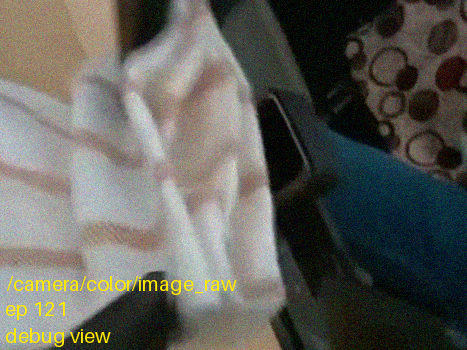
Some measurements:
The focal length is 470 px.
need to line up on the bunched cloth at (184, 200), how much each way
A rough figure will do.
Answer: 1 cm left; 2 cm up.
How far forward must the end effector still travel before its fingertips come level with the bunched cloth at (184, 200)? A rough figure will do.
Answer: 2 cm.
